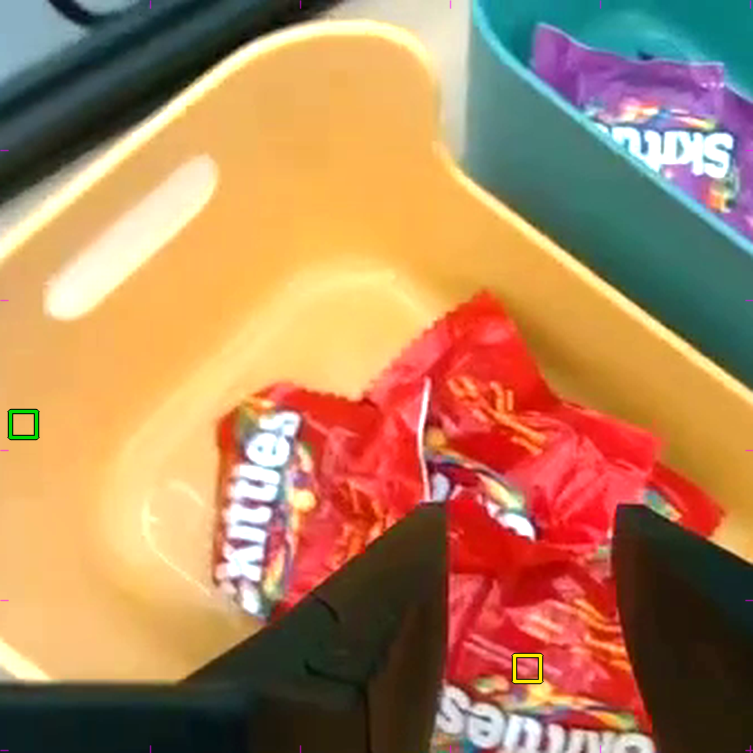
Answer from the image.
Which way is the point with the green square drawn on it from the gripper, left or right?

left

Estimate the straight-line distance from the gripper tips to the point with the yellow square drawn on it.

~7.7 cm

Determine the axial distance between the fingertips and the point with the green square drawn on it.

~4.0 cm

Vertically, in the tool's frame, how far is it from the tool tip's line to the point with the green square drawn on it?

up 0.2 cm

